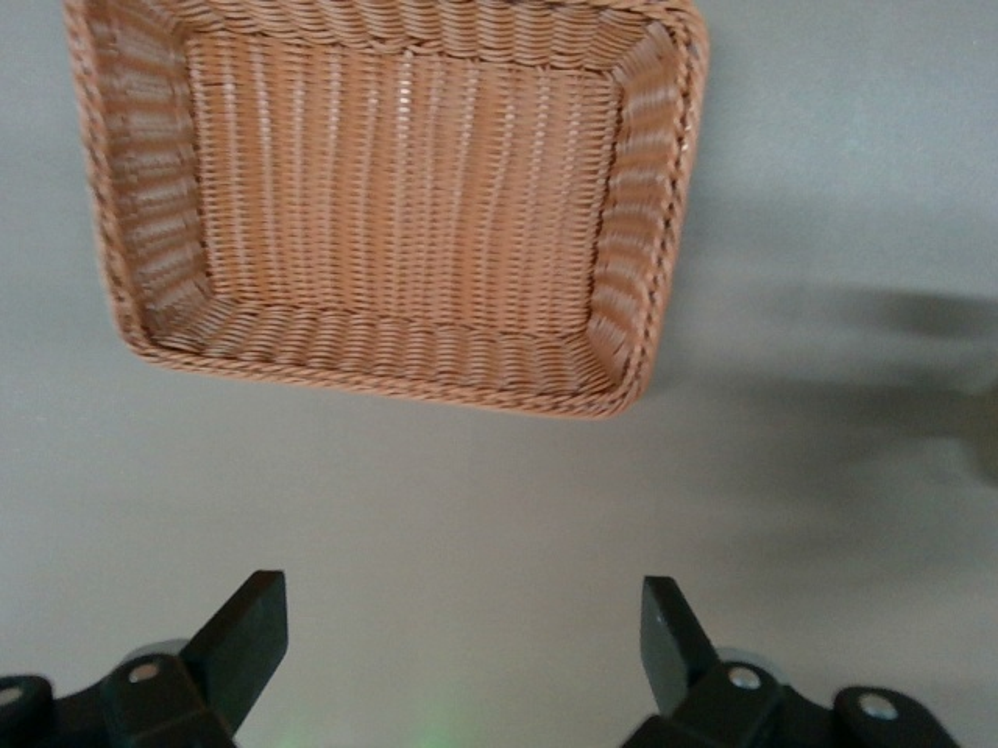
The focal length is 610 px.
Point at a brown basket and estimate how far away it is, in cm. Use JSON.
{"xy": [414, 198], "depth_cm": 40.6}
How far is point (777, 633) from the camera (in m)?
0.528
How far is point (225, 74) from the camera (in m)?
0.383
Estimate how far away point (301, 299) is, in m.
0.434
